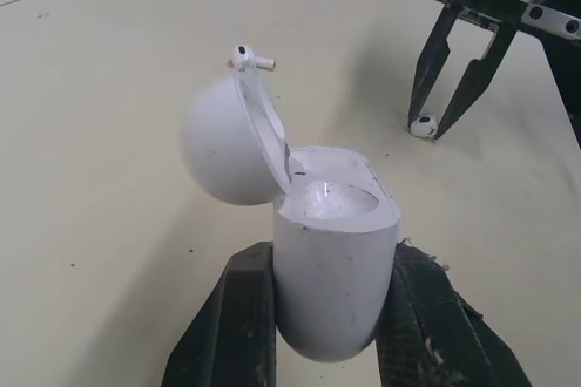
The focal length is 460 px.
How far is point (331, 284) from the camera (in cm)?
7.1
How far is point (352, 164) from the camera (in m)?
0.093
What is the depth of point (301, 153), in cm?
9.2
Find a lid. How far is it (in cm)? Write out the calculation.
Location: (234, 147)
Endpoints: (207, 87), (261, 203)
Span in the image = √((261 - 207)² + (203 - 87)²) = 128 px
Real span ≈ 2.2 cm
Distance = focal length × real span / span in the image = 460 × 2.2 / 128 = 7.9 cm
